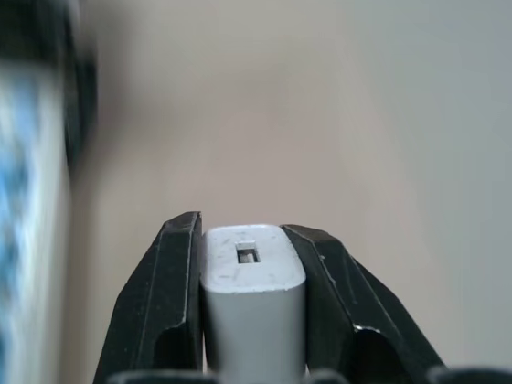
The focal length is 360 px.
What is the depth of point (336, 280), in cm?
6.6
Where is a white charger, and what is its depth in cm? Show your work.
Position in the image: (253, 296)
Endpoints: (205, 314), (304, 314)
Size in pixels = 304 - 205 = 99 px
Actual size ≈ 2.0 cm
Distance = focal length × actual size / size in pixels = 360 × 2.0 / 99 = 7.3 cm
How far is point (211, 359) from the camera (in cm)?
7.6
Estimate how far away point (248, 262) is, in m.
0.08
